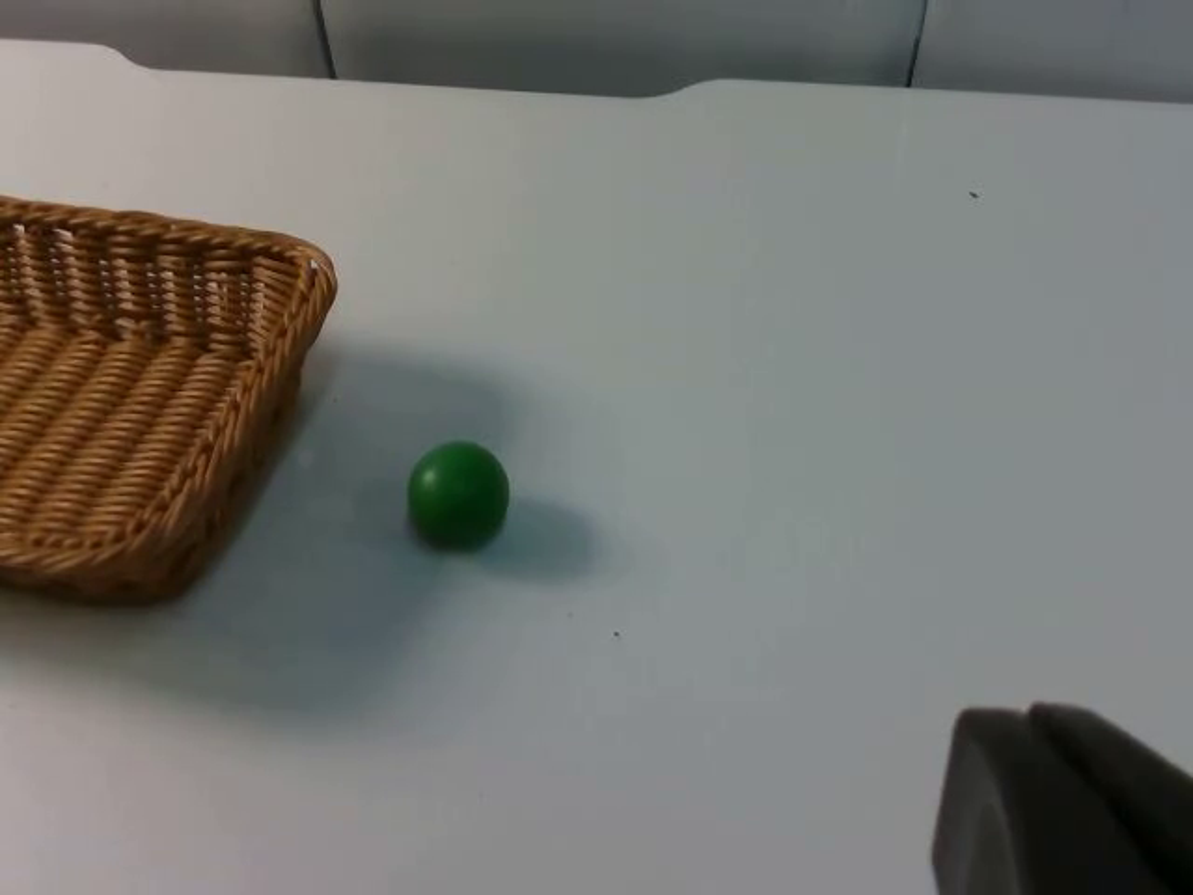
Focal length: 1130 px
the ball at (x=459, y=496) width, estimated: 4.3 centimeters.
